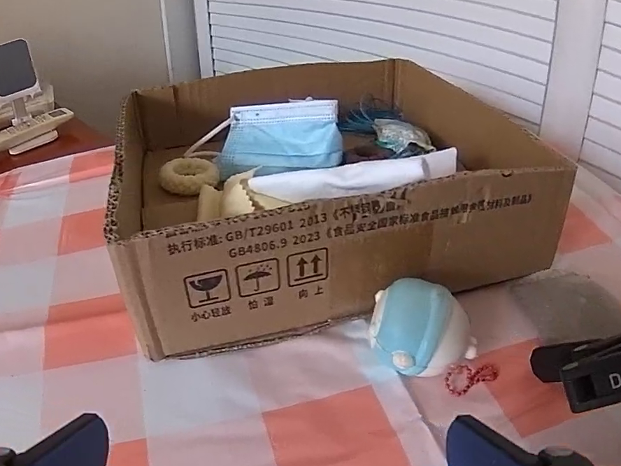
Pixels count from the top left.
Would the horizontal pixel coordinate of the centre be smaller than that of the light blue plush toy at (x=417, y=329)?
yes
If the screen darkens row by row starting at the bottom, which of the blue face mask at (x=296, y=133) or the light blue plush toy at (x=417, y=329) goes dark first?
the light blue plush toy
Reading the picture downward from its upper edge, which comes last, the light blue plush toy at (x=417, y=329) or the blue face mask at (x=296, y=133)?
the light blue plush toy
To move the light blue plush toy at (x=417, y=329) onto the spot of the blue face mask at (x=296, y=133) by the shortest path, which way does it go in the image, right or left?
left
